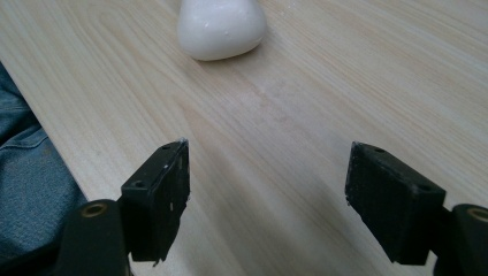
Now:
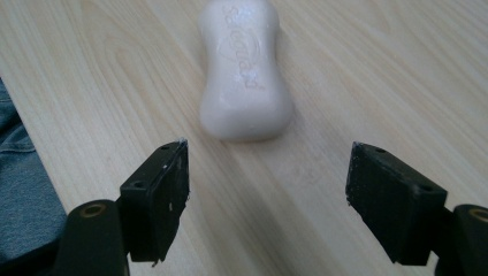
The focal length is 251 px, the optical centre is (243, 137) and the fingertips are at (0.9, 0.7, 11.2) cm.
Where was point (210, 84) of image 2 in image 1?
[183, 6]
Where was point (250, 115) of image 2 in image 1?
[223, 22]
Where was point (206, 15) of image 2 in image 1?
out of view
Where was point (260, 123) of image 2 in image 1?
[234, 29]
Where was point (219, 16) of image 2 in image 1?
out of view
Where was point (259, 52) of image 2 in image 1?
out of view
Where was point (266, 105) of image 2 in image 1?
[237, 10]
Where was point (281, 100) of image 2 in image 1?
[251, 5]
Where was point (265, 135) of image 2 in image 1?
[242, 44]
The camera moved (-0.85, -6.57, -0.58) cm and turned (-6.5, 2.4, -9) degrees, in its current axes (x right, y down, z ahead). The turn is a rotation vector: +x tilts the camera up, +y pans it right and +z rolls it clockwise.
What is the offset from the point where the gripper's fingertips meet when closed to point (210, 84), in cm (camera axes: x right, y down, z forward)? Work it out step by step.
Match in image 1: (183, 6)
Lens distortion: small
With the camera's turn undone = (183, 6) rotated by (6.5, -2.4, 9) degrees = (192, -44)
Shift in y = -44 - 84 = -128 px
Pixels from centre = -44 - 137 = -181 px
Depth = (focal length * move down - pixels from centre * move ahead) / shift = (251 * (-6.57) - (-181) * (-0.58)) / (-128) = (-1649.07 - 104.98) / (-128) = -1754.05 / (-128) = 13.7 cm
Right of the camera = (x - centre x) * depth / focal length = (210 - 243) * 13.7 / 251 = -1.8 cm
Down from the camera = (y - centre y) * depth / focal length = (84 - 137) * 13.7 / 251 = -2.9 cm
From the fingertips = (right, down, depth) - fingertips = (-1.8, -2.9, 13.7) - (0.9, 0.7, 11.2) = (-2.7, -3.6, 2.5) cm
Would closing now pinch that exact spot? no
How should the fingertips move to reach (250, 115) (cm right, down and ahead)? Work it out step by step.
Match in image 1: (223, 22)
Lens distortion: small
With the camera's turn undone = (223, 22) rotated by (6.5, -2.4, 9) degrees = (233, -18)
Shift in y = -18 - 115 = -133 px
Pixels from centre = -18 - 137 = -155 px
Depth = (focal length * move down - pixels from centre * move ahead) / shift = (251 * (-6.57) - (-155) * (-0.58)) / (-133) = (-1649.07 - 89.9) / (-133) = -1738.97 / (-133) = 13.1 cm
Right of the camera = (x - centre x) * depth / focal length = (250 - 243) * 13.1 / 251 = 0.4 cm
Down from the camera = (y - centre y) * depth / focal length = (115 - 137) * 13.1 / 251 = -1.1 cm
From the fingertips = (right, down, depth) - fingertips = (0.4, -1.1, 13.1) - (0.9, 0.7, 11.2) = (-0.5, -1.8, 1.9) cm
Would closing now pinch that exact spot? no
